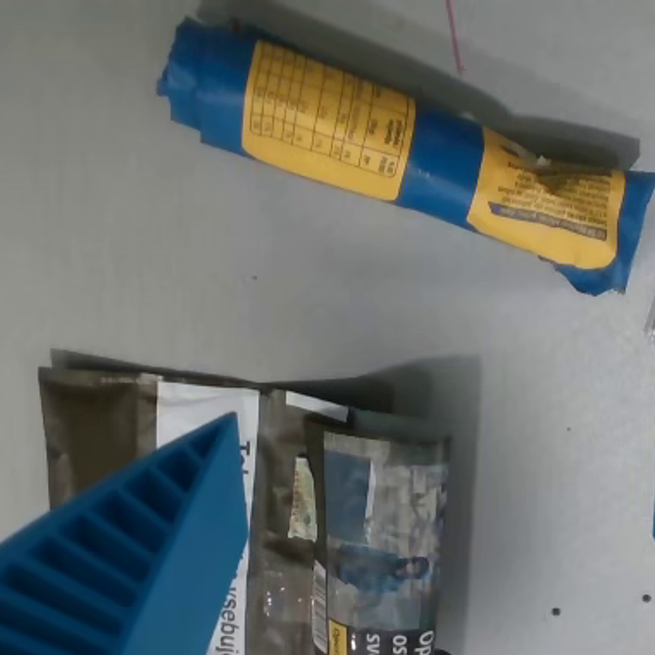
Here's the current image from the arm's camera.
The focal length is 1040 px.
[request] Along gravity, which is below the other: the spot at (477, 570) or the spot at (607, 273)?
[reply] spot at (477, 570)
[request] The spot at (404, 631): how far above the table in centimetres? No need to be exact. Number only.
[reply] 4
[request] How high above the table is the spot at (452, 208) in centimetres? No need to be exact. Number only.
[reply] 3
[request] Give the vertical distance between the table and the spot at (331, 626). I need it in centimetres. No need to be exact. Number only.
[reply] 3
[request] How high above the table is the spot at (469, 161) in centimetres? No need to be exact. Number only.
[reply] 3
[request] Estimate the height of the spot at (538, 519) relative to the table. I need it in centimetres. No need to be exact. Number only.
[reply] 0
